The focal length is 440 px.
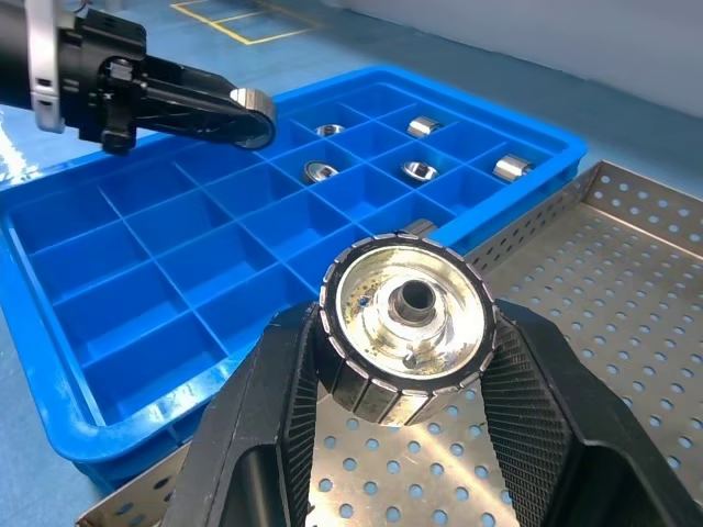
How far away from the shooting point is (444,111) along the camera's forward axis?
0.418m

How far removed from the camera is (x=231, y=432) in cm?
6.0

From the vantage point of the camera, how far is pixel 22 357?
19.0 centimetres

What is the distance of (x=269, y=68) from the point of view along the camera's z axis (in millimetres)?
633

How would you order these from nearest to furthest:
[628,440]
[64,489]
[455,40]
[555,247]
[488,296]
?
1. [628,440]
2. [488,296]
3. [64,489]
4. [555,247]
5. [455,40]

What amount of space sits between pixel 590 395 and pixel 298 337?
0.048m

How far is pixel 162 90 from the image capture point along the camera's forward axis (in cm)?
23.3

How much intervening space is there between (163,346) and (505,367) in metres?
0.196

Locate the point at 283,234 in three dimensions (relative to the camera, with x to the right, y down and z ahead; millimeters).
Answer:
(-46, -22, 322)

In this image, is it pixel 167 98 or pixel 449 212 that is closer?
pixel 167 98

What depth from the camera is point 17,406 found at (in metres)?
0.247

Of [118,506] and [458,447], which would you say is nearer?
[118,506]

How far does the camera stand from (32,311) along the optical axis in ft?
0.687

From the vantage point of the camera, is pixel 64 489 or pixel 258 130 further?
pixel 258 130

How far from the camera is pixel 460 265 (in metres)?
0.095

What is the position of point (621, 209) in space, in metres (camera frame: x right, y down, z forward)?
(0.230, -0.046, 0.361)

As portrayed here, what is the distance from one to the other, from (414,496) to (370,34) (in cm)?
73.6

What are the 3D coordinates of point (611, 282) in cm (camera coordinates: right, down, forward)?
(19.3, 1.4, 31.4)

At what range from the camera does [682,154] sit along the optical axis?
454 mm

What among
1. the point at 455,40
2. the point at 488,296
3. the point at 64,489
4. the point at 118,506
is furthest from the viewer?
the point at 455,40

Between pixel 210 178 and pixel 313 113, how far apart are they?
0.406 ft

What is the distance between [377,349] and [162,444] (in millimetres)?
133

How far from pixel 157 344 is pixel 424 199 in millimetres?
198
